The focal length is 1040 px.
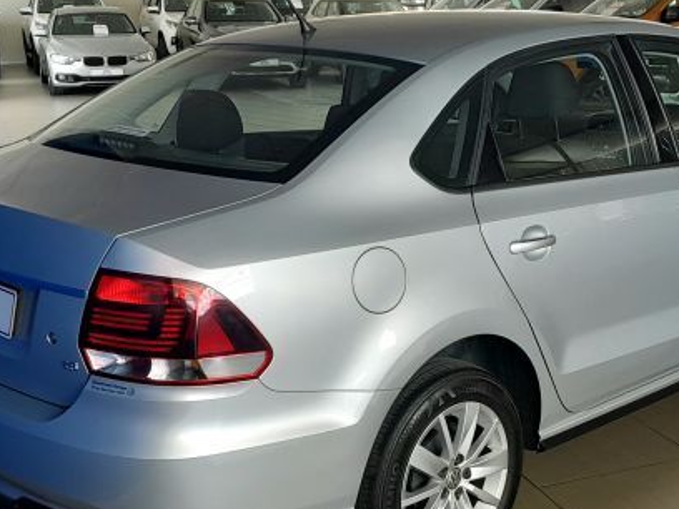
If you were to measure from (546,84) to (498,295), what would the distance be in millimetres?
696

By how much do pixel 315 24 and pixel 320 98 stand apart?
0.58m

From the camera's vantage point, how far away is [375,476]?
8.06 ft

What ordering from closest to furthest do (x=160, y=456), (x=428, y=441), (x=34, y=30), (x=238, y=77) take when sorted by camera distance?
(x=160, y=456) < (x=428, y=441) < (x=238, y=77) < (x=34, y=30)

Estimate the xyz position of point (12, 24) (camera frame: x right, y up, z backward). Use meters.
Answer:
(-8.36, 5.90, -27.31)

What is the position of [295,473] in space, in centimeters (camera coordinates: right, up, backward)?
(-9, -48, -226)

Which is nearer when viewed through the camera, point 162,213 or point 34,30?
point 162,213

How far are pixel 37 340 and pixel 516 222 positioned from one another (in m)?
1.21

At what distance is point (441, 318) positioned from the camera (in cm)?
247

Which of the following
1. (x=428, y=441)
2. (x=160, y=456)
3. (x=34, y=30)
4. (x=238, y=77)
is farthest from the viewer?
(x=34, y=30)

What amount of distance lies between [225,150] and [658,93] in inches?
55.8

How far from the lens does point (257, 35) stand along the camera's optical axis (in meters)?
3.29

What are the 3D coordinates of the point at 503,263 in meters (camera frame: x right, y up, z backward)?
(0.42, -0.02, -2.63)

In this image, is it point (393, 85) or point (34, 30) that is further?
point (34, 30)

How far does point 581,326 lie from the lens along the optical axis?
289 centimetres

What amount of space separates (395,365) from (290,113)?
2.90 feet

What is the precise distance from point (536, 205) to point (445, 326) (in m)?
0.48

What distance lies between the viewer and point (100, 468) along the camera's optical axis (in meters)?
2.17

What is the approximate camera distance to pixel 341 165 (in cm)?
246

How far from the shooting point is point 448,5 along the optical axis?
16.8m

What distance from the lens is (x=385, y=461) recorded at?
8.04ft

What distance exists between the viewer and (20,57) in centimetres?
2665

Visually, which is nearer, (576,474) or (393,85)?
(393,85)
